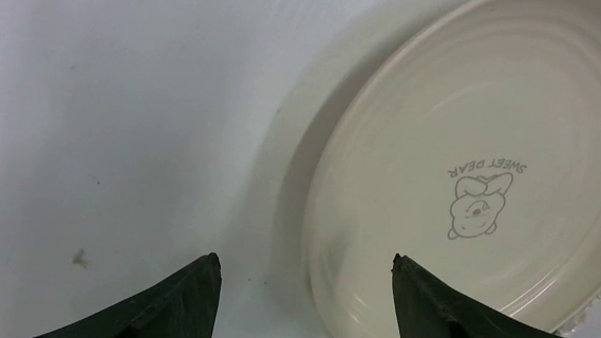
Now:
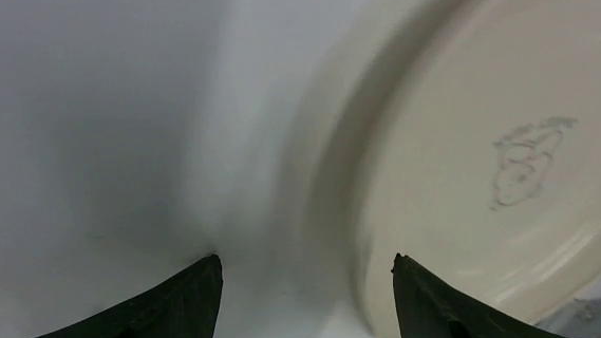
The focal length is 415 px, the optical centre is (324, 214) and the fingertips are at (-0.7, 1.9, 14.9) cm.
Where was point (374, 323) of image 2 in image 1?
out of view
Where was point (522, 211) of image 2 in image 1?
[480, 245]
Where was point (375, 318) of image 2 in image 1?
[345, 337]
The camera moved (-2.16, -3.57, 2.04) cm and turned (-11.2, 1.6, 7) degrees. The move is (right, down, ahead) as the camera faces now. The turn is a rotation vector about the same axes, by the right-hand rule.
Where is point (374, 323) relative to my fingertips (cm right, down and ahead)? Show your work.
Same point in image 1: out of view, so can't triangulate
Depth by eye ≈ 19.9 cm
Right of the camera = (x − centre x) × depth ÷ focal length = (374 − 324) × 19.9 ÷ 415 = 2.4 cm
Down from the camera = (y − centre y) × depth ÷ focal length = (323 − 214) × 19.9 ÷ 415 = 5.2 cm
Offset = (right, down, depth) − fingertips = (2.4, 5.2, 19.9) − (-0.7, 1.9, 14.9) = (3.1, 3.3, 5.0) cm
Between the fingers? no
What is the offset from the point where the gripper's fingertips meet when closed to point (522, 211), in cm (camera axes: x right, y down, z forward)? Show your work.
Same point in image 1: (480, 245)
Lens distortion: small
Without the rotation = (480, 245) rotated by (11.2, -1.6, -7) degrees = (466, 145)
Parallax in y = 145 − 211 = -66 px
Pixels from centre = 145 − 214 = -69 px
Depth = (focal length × move down − pixels from centre × move ahead) ÷ parallax = (415 × (-3.57) − (-69) × 2.04) ÷ (-66) = (-1481.55 − (-140.76)) ÷ (-66) = -1340.79 ÷ (-66) = 20.3 cm
Right of the camera = (x − centre x) × depth ÷ focal length = (522 − 324) × 20.3 ÷ 415 = 9.7 cm
Down from the camera = (y − centre y) × depth ÷ focal length = (211 − 214) × 20.3 ÷ 415 = -0.1 cm
Offset = (right, down, depth) − fingertips = (9.7, -0.1, 20.3) − (-0.7, 1.9, 14.9) = (10.4, -2.0, 5.4) cm
Between the fingers? no
